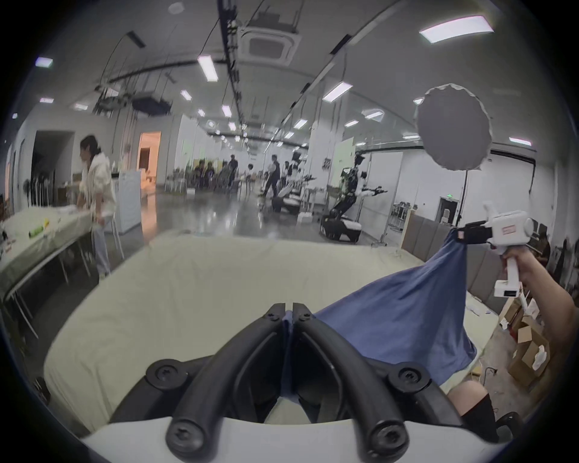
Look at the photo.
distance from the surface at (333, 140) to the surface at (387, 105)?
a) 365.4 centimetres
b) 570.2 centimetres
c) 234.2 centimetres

a

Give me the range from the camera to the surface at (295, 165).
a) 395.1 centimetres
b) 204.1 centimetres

a

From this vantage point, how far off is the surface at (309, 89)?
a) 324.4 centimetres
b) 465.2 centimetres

b

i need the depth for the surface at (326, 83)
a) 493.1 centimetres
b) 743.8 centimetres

a

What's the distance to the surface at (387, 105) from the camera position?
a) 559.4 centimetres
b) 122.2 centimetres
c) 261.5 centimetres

a

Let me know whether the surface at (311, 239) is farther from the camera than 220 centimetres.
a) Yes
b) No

a

